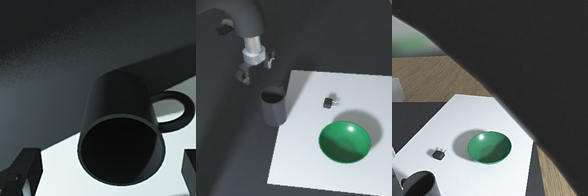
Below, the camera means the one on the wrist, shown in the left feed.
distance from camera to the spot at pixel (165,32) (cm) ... 25.9
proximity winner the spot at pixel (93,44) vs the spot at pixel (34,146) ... spot at pixel (93,44)
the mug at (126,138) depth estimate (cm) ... 27.6
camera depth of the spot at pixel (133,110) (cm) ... 19.3
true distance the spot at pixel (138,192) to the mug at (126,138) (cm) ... 12.2
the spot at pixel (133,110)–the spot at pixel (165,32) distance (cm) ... 11.3
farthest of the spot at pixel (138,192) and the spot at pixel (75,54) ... spot at pixel (138,192)
